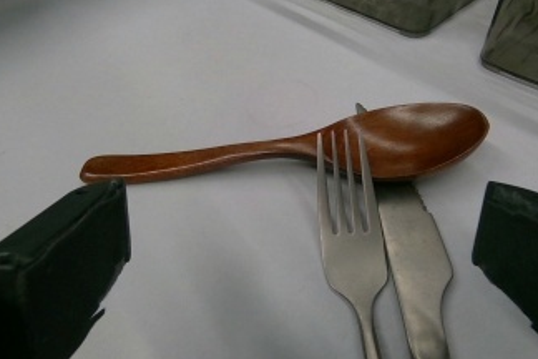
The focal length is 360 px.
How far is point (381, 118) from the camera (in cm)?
15.4
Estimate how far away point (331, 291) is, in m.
0.129
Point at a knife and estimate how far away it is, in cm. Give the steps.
Location: (419, 260)
Endpoints: (392, 277), (448, 263)
Apparent span = √((448 - 392)² + (277 - 263)²) = 58 px
Real span ≈ 2.1 cm
Distance from the camera = focal length · real span / apparent span = 360 · 2.1 / 58 = 13.0 cm
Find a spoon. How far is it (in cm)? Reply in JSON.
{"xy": [420, 135], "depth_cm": 14.4}
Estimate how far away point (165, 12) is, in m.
0.290
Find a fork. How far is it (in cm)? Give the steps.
Location: (351, 240)
Endpoints: (323, 250), (382, 244)
Apparent span = √((382 - 323)² + (250 - 244)²) = 59 px
Real span ≈ 2.2 cm
Distance from the camera = focal length · real span / apparent span = 360 · 2.2 / 59 = 13.4 cm
